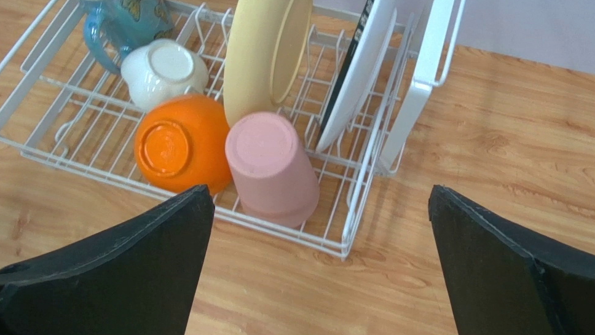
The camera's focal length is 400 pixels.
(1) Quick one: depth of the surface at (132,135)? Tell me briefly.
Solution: The depth is 54.3 cm.
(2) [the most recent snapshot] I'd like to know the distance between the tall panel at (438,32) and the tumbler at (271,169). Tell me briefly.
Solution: Roughly 16.0 cm in a straight line.
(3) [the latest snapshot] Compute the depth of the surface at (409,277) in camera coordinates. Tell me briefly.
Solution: About 44.5 cm from the camera.
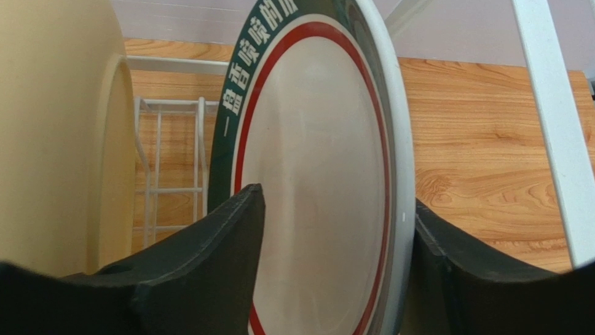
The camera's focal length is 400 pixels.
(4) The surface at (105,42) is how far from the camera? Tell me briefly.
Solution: About 13.3 cm.
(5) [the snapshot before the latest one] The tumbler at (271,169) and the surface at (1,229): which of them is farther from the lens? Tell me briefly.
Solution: That's the surface at (1,229).
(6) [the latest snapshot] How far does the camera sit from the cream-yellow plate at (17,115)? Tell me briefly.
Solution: It's roughly 9.3 cm from the lens.
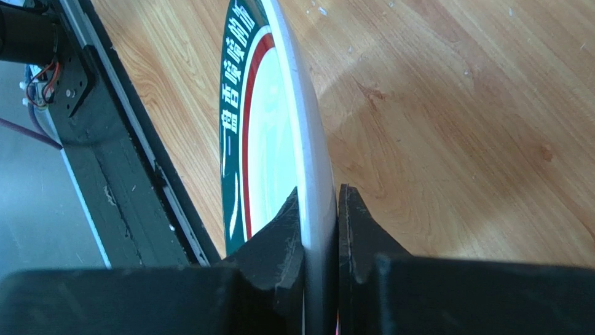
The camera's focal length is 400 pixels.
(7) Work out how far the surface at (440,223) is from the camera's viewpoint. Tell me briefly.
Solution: Maybe 24.5 cm.
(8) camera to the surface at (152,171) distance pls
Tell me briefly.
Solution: Its depth is about 43.1 cm.
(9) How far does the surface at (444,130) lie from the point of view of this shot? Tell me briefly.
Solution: Somewhere near 23.9 cm.
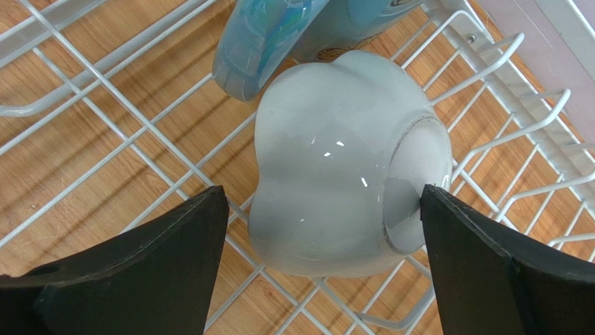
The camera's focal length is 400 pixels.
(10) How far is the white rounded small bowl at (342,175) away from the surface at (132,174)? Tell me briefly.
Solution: Approximately 12.7 cm.
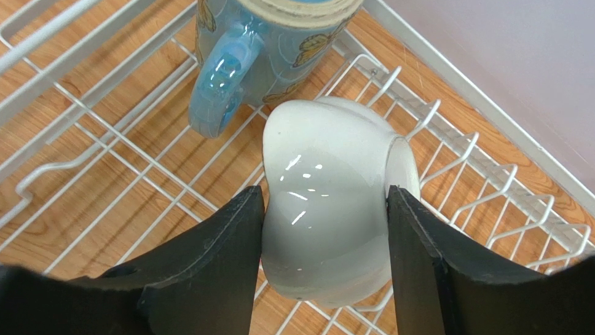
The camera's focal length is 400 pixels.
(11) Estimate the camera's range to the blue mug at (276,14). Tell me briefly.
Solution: Maybe 18.0 cm.
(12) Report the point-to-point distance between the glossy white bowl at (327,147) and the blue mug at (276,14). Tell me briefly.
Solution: Somewhere around 7.7 cm.
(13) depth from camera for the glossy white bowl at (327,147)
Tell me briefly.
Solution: Maybe 14.2 cm.
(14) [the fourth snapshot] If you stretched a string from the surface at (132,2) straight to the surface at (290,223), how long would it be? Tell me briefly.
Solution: Just about 16.3 cm.
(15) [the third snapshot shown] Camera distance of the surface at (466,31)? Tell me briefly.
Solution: Its depth is about 22.7 cm.
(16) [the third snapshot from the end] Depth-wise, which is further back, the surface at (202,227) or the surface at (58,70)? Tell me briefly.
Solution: I'd go with the surface at (58,70).
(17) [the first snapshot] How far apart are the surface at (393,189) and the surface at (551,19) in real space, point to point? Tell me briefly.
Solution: Roughly 28.9 cm.
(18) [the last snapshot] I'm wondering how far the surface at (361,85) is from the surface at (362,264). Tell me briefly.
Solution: It comes to 23.7 cm.
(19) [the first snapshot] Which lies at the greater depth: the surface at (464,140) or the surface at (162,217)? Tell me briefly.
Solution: The surface at (464,140) is further.
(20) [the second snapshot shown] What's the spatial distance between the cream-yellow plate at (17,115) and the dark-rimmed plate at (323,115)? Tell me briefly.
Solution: approx 10.4 cm
